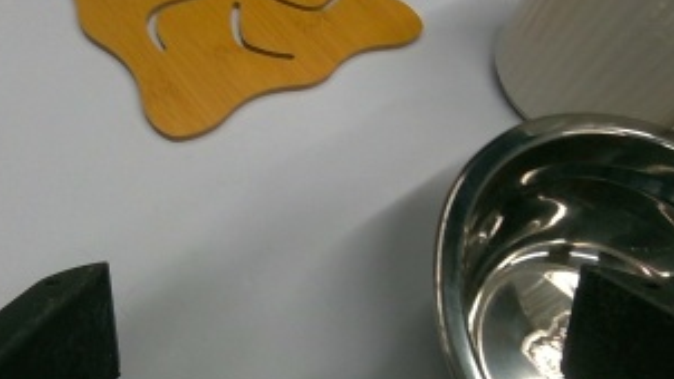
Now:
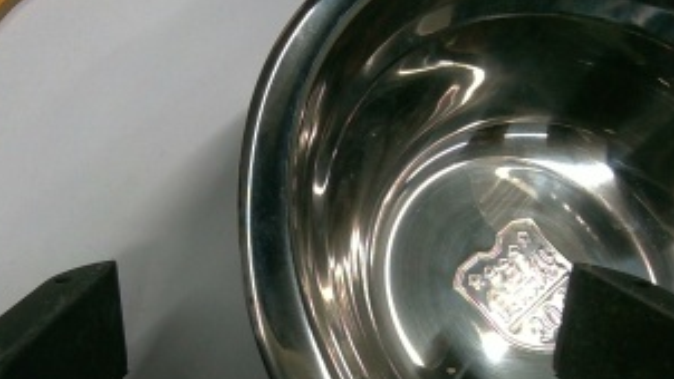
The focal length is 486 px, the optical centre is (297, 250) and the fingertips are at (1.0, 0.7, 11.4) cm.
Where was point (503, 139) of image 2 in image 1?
[569, 255]
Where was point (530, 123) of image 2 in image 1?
[588, 248]
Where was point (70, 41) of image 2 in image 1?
[272, 140]
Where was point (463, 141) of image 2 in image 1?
[542, 252]
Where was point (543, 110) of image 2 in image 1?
[599, 241]
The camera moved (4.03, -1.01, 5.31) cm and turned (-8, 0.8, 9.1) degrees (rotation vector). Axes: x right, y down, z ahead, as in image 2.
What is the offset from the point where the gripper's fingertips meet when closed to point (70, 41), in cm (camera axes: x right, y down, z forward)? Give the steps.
Match in image 1: (272, 140)
Lens distortion: small
Without the rotation = (272, 140) rotated by (8, -0.8, -9.1) degrees = (241, 72)
Disparity in x = 241 - 70 = 171 px
Pixels from centre = 241 - 297 = -56 px
Depth = (focal length * move right - pixels from centre * move ahead) / disparity = (486 * 4.03 - (-56) * 5.31) / 171 = (1958.58 - (-297.36)) / 171 = 2255.94 / 171 = 13.2 cm
Right of the camera = (x - centre x) * depth / focal length = (70 - 297) * 13.2 / 486 = -6.2 cm
Down from the camera = (y - centre y) * depth / focal length = (41 - 250) * 13.2 / 486 = -5.7 cm
Offset = (right, down, depth) - fingertips = (-6.2, -5.7, 13.2) - (1.0, 0.7, 11.4) = (-7.2, -6.4, 1.8) cm
Between the fingers? no
